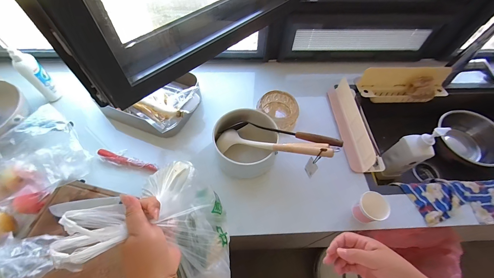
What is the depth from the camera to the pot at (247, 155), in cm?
68.5
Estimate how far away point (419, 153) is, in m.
0.717
